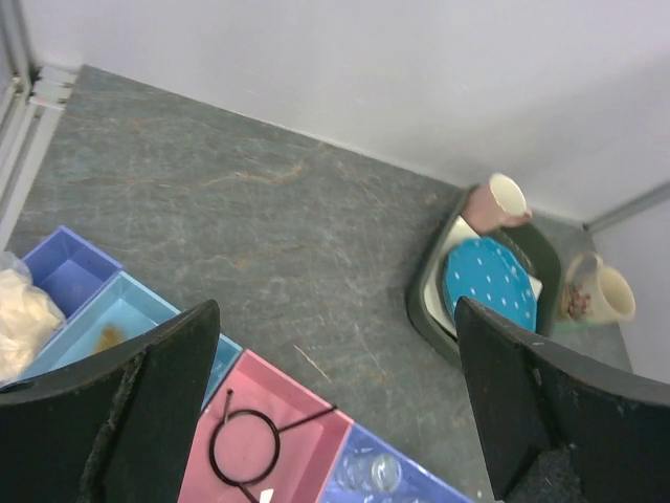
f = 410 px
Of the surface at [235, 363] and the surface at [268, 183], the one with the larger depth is the surface at [268, 183].
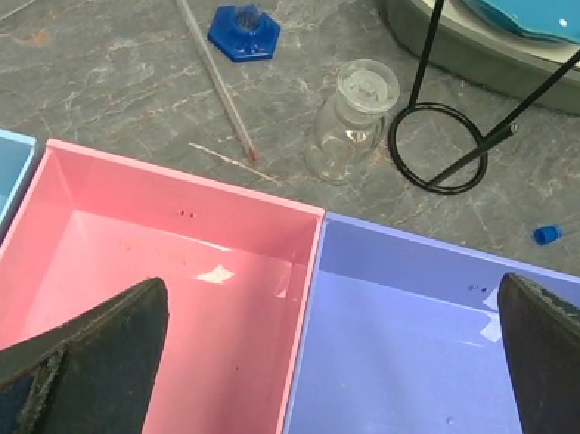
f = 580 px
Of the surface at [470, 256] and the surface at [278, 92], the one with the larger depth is the surface at [278, 92].
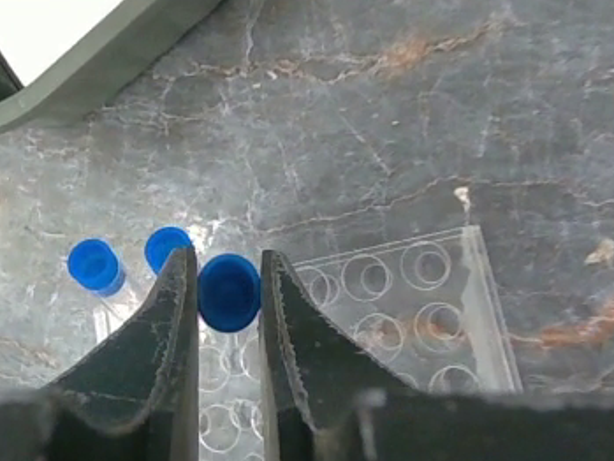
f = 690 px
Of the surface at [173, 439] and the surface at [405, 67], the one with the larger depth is the surface at [405, 67].
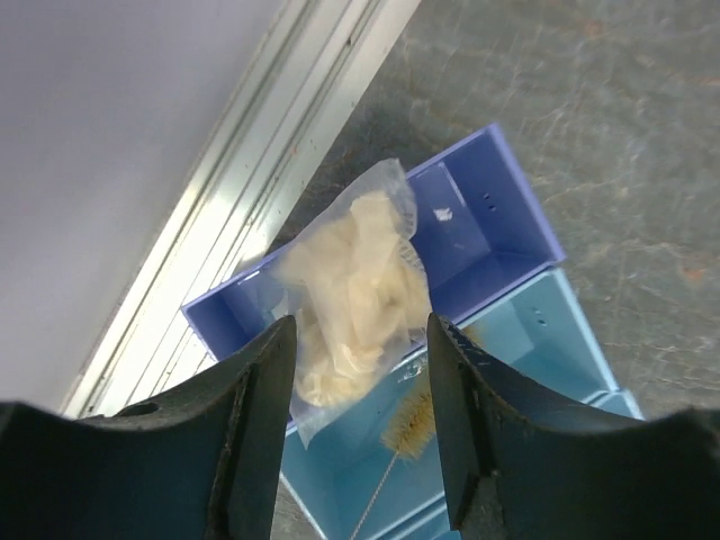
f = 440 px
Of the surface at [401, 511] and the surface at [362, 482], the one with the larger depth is the surface at [362, 482].
